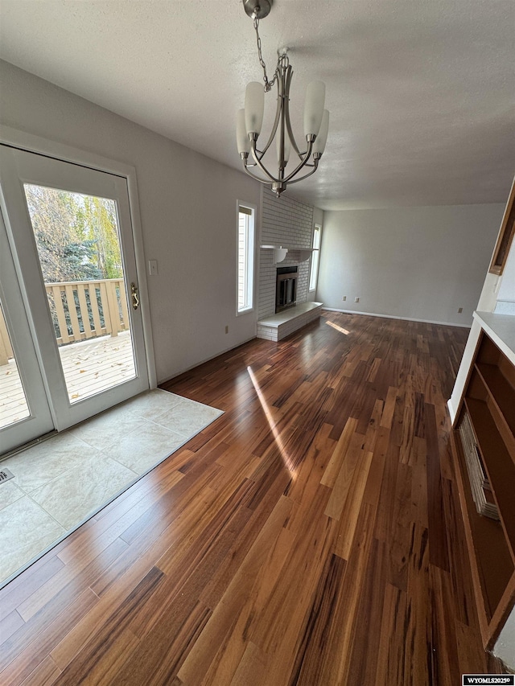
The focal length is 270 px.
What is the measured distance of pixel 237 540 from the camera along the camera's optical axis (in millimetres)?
1360

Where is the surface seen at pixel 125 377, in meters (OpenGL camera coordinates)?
(-1.23, -0.32, -2.51)

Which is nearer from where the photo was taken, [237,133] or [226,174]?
[237,133]

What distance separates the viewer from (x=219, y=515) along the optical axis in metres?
1.49

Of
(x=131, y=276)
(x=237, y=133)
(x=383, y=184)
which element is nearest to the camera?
(x=237, y=133)

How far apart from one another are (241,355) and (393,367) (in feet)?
6.58

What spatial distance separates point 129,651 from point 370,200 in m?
6.07

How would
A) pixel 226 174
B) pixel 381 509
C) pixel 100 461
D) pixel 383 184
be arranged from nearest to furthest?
pixel 381 509
pixel 100 461
pixel 226 174
pixel 383 184

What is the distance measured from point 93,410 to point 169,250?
1607 millimetres

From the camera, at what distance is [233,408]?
251cm

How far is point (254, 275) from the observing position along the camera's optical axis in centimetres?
413

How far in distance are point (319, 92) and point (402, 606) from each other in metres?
2.14

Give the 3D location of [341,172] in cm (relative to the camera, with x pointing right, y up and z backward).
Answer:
(102, 207, -329)

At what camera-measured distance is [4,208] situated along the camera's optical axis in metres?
1.58

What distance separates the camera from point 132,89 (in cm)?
168

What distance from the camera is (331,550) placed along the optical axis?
133cm

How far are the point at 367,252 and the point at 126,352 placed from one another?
5.68m

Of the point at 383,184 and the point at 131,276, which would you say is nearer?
the point at 131,276

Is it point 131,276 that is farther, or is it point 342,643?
point 131,276

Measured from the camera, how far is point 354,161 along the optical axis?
9.44 ft

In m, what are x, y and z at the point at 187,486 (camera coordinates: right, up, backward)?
(-0.44, -0.89, -1.67)

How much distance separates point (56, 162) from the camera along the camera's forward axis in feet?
5.79

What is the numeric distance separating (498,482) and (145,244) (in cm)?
287
